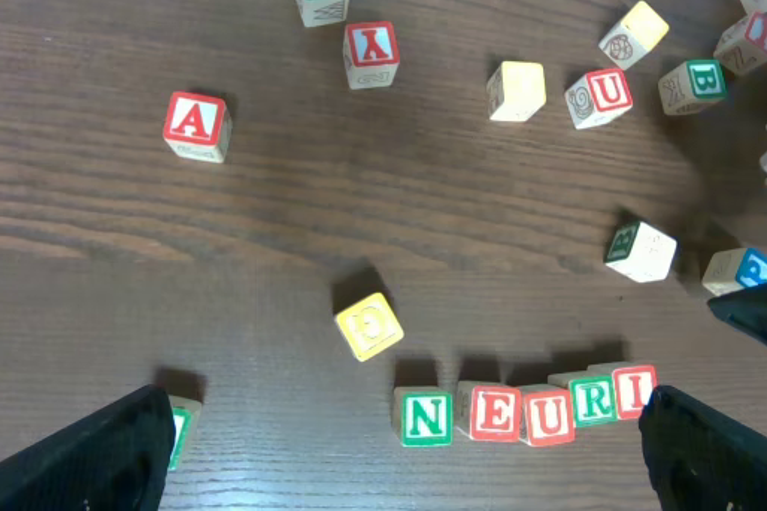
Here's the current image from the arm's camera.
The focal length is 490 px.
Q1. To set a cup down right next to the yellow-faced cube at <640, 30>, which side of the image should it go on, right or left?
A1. right

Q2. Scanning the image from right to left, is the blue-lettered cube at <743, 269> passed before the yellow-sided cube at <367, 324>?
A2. yes

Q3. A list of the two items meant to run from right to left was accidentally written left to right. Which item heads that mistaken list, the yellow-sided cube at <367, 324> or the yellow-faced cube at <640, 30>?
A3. the yellow-sided cube

